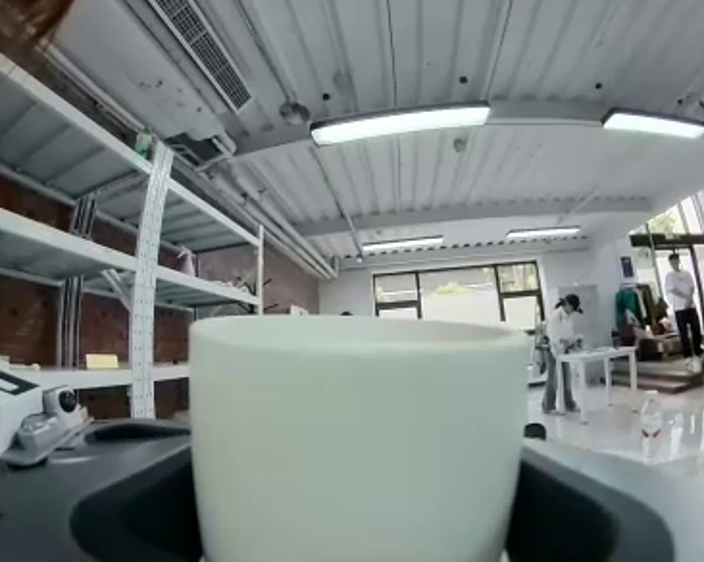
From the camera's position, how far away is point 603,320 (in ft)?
15.134

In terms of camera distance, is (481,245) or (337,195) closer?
(337,195)

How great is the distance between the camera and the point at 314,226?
4.288 metres

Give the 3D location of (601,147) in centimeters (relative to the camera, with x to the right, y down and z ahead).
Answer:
(275.1, -151.9, 252.3)

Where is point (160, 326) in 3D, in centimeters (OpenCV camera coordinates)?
(-139.0, 31.5, 186.7)

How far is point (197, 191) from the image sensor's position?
8.053ft

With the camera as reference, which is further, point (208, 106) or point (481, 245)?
point (481, 245)

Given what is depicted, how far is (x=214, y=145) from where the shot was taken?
2.026 meters

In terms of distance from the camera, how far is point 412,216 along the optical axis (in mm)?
4067

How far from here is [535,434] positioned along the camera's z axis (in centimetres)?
196.0

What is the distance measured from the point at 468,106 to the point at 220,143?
180.0 cm

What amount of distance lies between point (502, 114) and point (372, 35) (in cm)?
117.0

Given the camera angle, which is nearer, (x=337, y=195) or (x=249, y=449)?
(x=249, y=449)

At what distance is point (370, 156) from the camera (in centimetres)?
286.0

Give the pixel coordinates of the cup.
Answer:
(358,474)

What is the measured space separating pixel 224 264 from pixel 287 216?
1550 mm

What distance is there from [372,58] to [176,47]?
1.239 metres

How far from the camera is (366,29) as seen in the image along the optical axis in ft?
5.006
